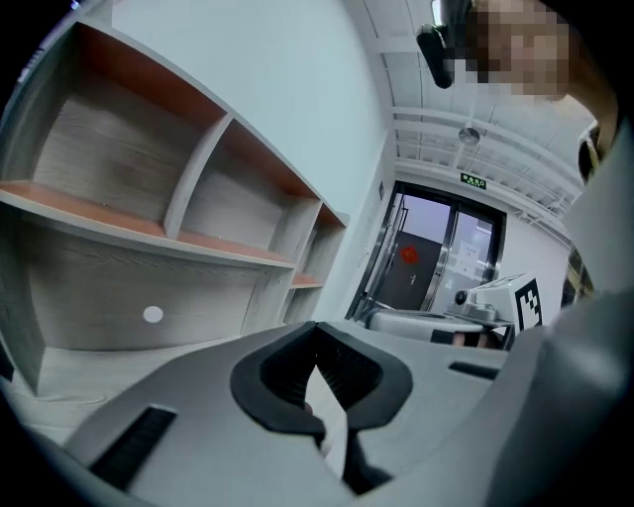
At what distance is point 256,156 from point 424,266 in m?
2.607

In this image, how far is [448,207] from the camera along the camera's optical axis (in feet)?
6.202

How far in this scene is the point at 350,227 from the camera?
1.054 m

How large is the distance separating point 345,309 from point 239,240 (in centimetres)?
205.7

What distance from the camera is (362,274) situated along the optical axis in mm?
2176

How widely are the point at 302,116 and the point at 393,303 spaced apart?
103.36 inches

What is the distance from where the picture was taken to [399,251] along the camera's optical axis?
230.4cm

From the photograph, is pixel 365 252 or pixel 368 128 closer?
pixel 368 128

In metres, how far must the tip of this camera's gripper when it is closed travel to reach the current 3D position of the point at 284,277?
0.342

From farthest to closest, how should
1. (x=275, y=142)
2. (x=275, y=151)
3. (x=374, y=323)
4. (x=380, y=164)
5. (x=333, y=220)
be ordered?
(x=380, y=164) → (x=333, y=220) → (x=275, y=142) → (x=275, y=151) → (x=374, y=323)

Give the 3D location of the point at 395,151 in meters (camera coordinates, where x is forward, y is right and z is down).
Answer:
(1.760, 1.170, -1.467)

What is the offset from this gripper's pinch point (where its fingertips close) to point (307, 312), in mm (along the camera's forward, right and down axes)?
(559, -42, 230)

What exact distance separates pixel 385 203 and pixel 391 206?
0.205 m

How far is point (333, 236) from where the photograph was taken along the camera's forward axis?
26.47 inches

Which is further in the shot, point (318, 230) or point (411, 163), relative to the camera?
point (411, 163)

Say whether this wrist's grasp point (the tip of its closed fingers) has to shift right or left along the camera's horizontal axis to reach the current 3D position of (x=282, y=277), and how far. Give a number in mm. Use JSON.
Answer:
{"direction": "left", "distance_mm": 105}

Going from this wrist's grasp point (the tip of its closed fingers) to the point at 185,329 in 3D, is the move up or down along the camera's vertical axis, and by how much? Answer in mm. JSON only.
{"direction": "down", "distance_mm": 168}

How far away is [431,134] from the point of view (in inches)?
49.88

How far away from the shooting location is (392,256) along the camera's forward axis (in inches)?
91.15

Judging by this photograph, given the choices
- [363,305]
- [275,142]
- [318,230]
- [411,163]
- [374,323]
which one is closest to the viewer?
[374,323]

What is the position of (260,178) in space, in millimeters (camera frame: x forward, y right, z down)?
(379, -153, -206)

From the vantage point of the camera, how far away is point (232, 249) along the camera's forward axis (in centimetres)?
28.7

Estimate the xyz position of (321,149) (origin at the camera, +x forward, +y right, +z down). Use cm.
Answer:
(53.7, 2.7, -42.1)

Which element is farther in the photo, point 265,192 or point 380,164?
point 380,164

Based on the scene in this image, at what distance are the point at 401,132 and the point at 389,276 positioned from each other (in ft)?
7.121

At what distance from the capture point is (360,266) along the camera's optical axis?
202.2 centimetres

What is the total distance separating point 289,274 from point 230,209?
0.795ft
